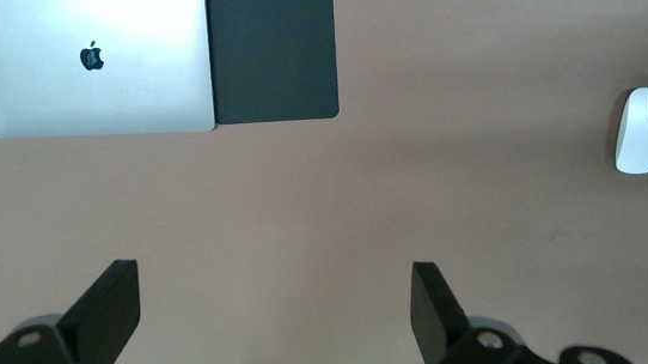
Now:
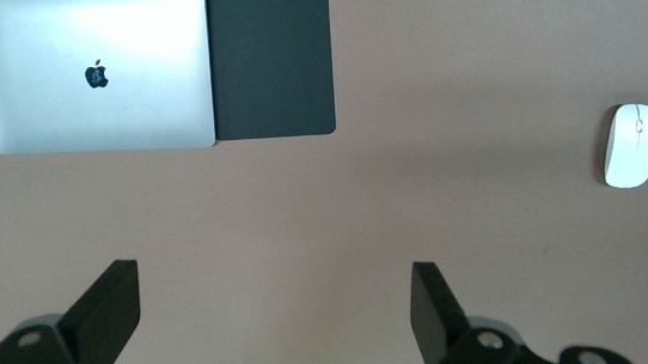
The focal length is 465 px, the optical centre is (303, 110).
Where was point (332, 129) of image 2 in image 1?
[336, 113]
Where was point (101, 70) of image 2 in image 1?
[96, 51]
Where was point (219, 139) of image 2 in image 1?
[218, 123]
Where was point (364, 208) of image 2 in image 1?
[367, 195]
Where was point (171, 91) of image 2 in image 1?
[169, 74]
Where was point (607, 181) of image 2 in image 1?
[619, 167]
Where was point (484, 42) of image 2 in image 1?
[494, 23]
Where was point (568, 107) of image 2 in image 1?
[580, 90]
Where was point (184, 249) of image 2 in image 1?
[184, 236]
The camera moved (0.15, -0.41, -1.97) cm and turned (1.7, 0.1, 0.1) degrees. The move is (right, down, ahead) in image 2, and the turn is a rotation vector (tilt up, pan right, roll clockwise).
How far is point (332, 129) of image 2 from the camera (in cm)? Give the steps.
In image 1: (336, 113)
Lens distortion: small
Without the rotation = (336, 113) rotated by (-1.7, -0.1, -0.1) degrees = (335, 127)
Shift in x = 335 - 332 = 3 px, too small to triangulate
Depth by eye ~ 62.1 cm
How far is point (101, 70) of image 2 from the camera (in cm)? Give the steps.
In image 1: (96, 51)
Lens distortion: small
Without the rotation = (96, 51) rotated by (-1.7, -0.1, -0.1) degrees = (96, 65)
Shift in x = 96 - 101 = -5 px, too small to triangulate
Depth by eye ~ 60.6 cm
